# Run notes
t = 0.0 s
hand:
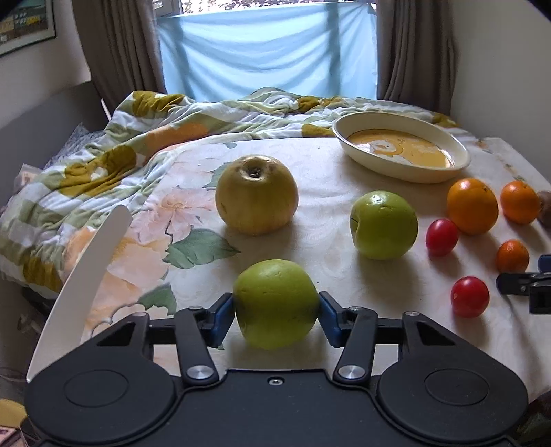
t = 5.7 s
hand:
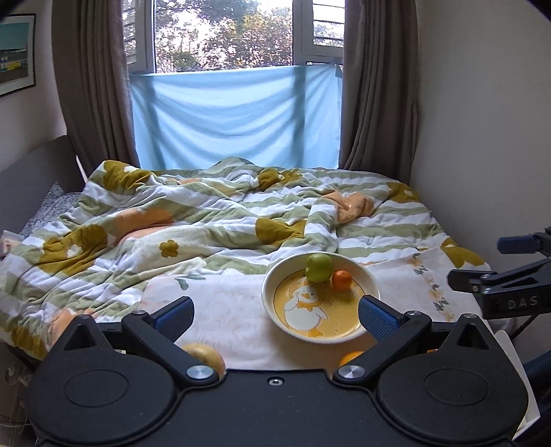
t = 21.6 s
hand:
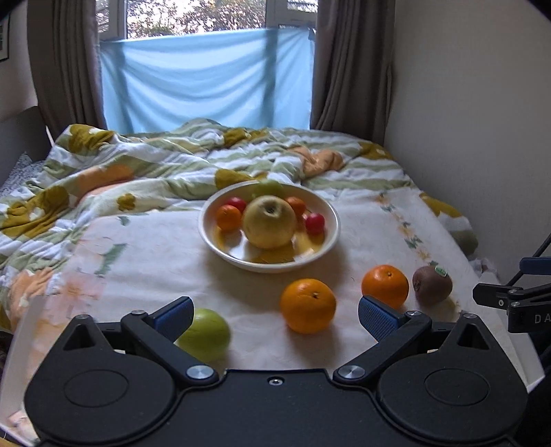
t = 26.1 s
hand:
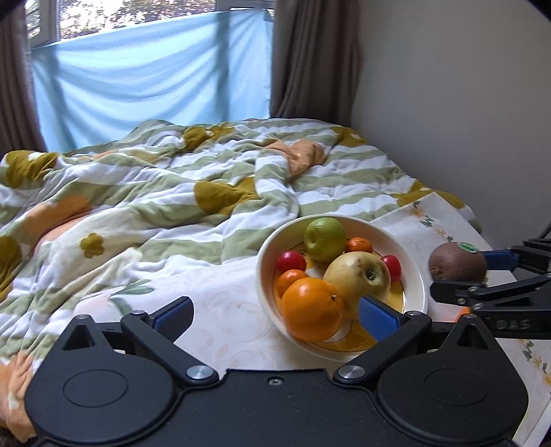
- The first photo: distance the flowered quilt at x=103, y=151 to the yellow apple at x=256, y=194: 0.940 meters.
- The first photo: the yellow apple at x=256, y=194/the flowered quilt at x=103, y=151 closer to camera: The yellow apple.
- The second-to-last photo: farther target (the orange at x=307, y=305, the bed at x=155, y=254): The bed.
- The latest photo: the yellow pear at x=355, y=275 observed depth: 0.225 meters.
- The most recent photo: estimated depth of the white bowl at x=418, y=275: 0.267 meters.
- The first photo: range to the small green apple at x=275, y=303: 0.119 meters.
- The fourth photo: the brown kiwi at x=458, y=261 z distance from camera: 0.170 meters.
